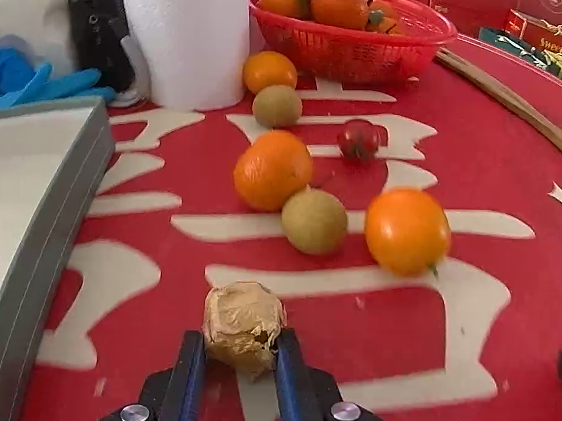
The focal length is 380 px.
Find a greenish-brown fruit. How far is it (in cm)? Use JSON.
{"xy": [315, 220], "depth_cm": 14.1}
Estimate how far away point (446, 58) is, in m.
0.27
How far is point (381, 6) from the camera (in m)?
0.26
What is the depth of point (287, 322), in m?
0.14
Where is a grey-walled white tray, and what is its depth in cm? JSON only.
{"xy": [44, 222], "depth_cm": 13.5}
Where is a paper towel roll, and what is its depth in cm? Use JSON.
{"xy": [195, 27], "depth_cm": 18.7}
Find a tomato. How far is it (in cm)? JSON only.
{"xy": [359, 140], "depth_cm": 17.6}
